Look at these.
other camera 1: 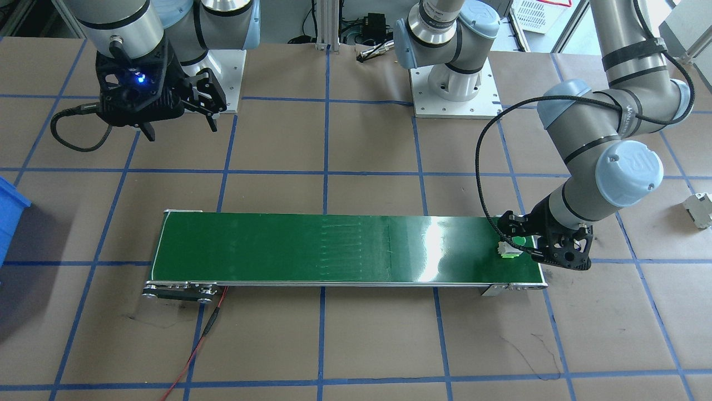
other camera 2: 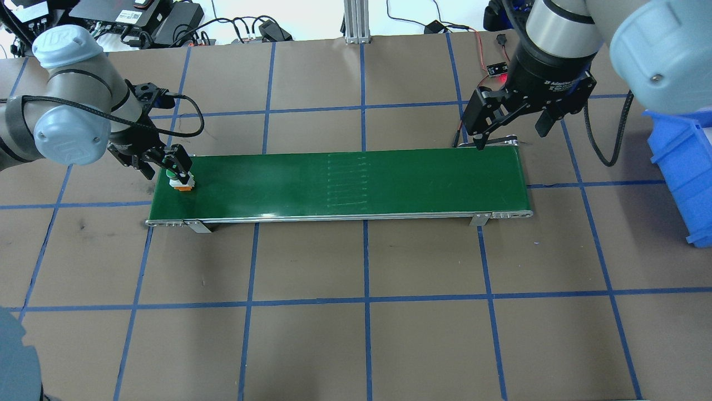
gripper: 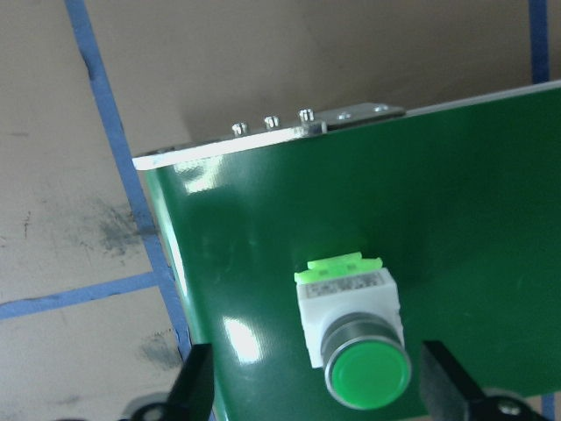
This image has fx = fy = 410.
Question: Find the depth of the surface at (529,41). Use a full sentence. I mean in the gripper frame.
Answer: The surface at (529,41) is at a depth of 22 centimeters.

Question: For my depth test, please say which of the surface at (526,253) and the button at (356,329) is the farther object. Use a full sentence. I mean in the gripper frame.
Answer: Of the two, the surface at (526,253) and the button at (356,329), the farther is the surface at (526,253).

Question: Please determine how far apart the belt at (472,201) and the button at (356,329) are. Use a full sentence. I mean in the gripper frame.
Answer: Going straight from the belt at (472,201) to the button at (356,329) covers 8 centimeters.

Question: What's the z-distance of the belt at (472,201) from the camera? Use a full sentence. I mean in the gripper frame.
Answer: Relative to the camera, the belt at (472,201) sits at a depth of 18 centimeters.

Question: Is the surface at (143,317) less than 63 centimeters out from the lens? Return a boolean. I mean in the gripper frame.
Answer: True

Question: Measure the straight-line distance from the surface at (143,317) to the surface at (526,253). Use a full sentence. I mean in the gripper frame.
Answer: The straight-line distance between the surface at (143,317) and the surface at (526,253) is 22 centimeters.

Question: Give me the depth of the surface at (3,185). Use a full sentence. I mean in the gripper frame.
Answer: The surface at (3,185) has a depth from the camera of 24 centimeters.

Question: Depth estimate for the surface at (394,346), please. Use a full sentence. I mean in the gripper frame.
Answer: The z-distance from the camera to the surface at (394,346) is 15 centimeters.

